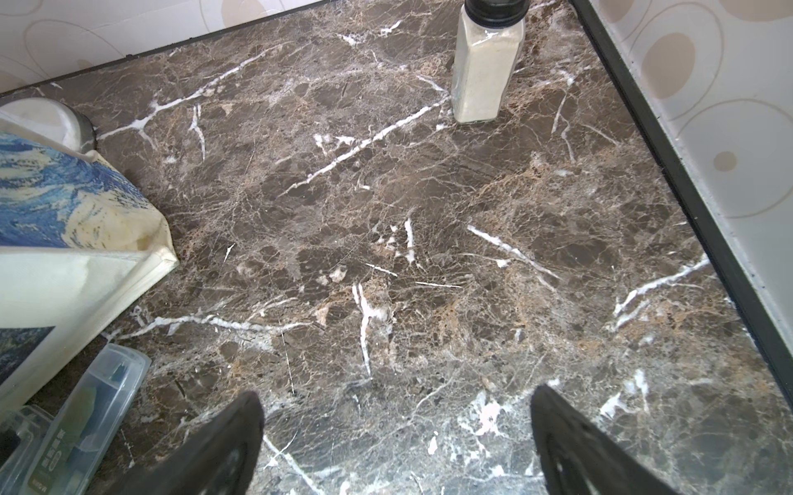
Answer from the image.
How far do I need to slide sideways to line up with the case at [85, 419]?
left 9.7 in
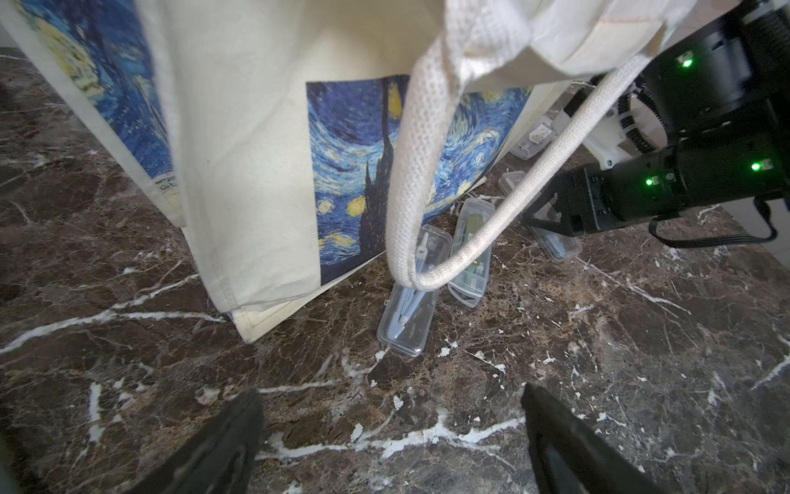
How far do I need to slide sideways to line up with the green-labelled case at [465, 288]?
right 3.1 in
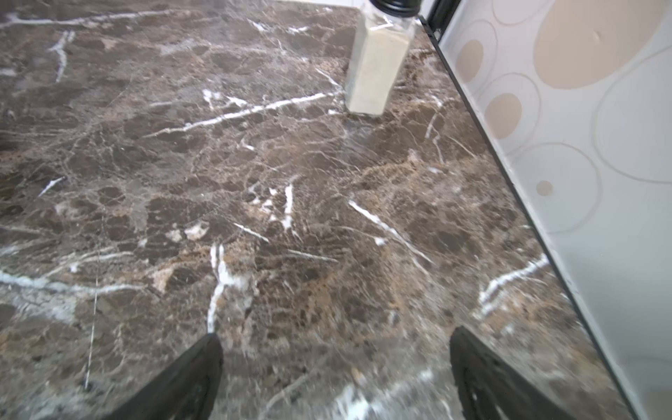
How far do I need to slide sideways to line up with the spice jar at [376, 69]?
right 1.4 in
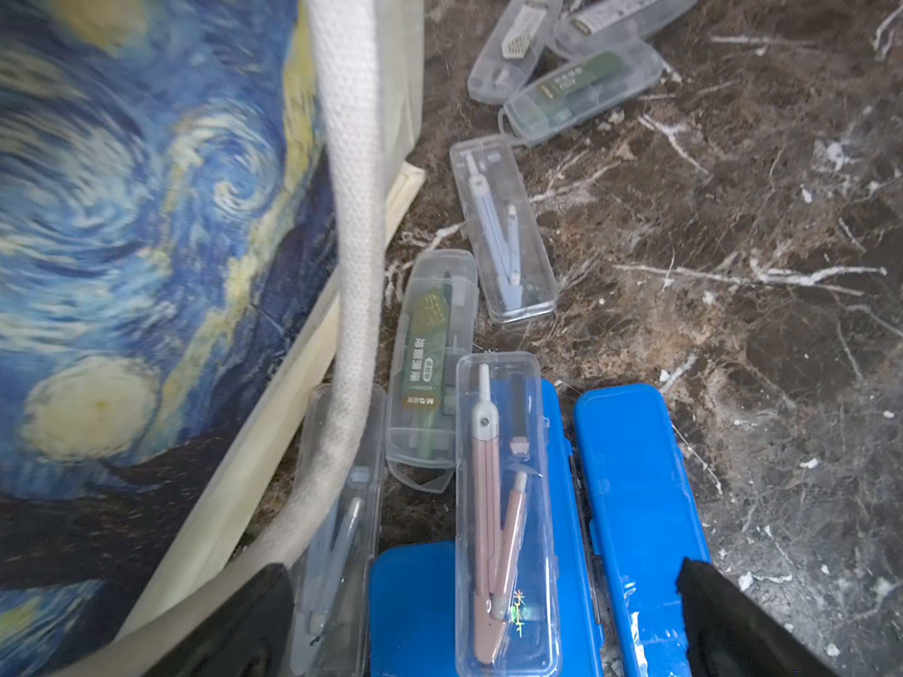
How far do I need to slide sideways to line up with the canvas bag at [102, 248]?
left 4.1 in
